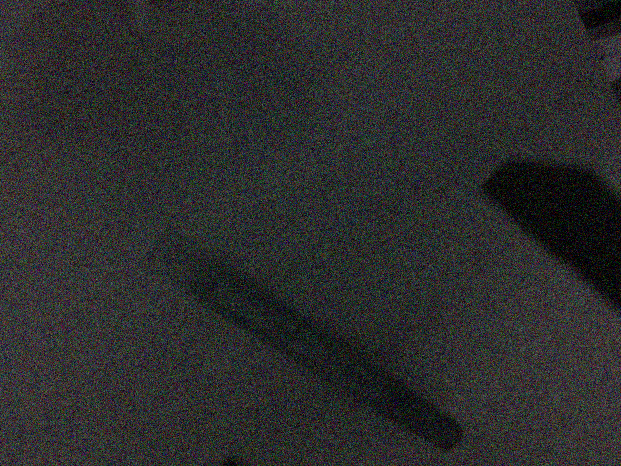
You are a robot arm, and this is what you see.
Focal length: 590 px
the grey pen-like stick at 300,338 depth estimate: 7.8 in
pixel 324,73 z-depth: 8.1 in
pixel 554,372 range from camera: 9.3 in
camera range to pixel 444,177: 8.6 in
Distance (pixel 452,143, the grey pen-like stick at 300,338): 3.6 in
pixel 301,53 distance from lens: 8.0 in
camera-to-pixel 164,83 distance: 7.6 in
